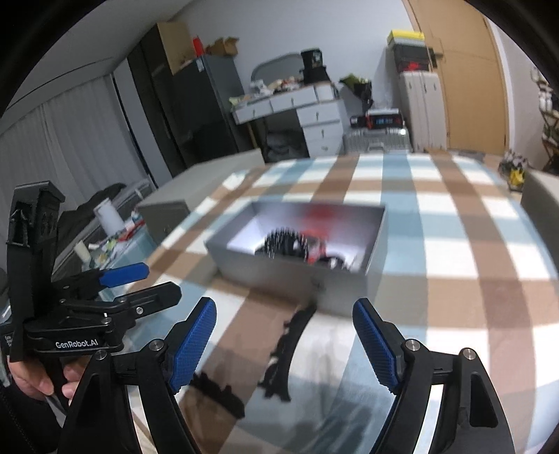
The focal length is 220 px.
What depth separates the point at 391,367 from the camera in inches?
2.47

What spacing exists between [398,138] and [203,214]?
50.57 inches

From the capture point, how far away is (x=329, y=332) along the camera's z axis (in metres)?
0.18

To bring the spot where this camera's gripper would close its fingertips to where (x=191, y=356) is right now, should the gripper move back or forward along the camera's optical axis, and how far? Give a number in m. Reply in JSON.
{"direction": "back", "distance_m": 0.054}

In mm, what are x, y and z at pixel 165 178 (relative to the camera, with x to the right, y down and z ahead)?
(-1738, -924, 2683)

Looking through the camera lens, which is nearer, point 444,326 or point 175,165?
point 444,326

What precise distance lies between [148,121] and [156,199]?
249.7 centimetres

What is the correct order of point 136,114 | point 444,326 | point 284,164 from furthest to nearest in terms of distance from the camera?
1. point 136,114
2. point 284,164
3. point 444,326

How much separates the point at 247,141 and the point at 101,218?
61.78 inches

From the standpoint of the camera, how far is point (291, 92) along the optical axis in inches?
55.14

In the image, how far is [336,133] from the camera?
1.53 m

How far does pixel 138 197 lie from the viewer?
4.730 ft

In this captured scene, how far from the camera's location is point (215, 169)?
2.148 ft

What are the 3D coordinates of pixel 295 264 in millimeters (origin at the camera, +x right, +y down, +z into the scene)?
(8, 17, 170)

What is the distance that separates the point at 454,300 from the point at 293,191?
0.36 meters

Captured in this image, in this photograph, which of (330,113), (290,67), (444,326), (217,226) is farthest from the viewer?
(290,67)

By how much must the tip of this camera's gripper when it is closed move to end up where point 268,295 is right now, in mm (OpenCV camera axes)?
(-20, 21, 102)

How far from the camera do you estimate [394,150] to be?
1203 millimetres

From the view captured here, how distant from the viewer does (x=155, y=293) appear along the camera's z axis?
0.422ft

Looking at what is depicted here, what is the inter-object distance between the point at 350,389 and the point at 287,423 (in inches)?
2.16

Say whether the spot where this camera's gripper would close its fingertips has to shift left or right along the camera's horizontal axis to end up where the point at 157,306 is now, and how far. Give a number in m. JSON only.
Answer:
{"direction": "left", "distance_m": 0.090}

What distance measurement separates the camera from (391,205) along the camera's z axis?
12.03 inches

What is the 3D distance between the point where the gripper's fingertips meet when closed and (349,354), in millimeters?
79

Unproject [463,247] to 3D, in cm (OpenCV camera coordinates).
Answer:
(21.4, 0.6, 19.4)

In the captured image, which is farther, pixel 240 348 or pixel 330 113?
pixel 330 113

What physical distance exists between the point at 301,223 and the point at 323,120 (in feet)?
5.14

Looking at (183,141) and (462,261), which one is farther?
(183,141)
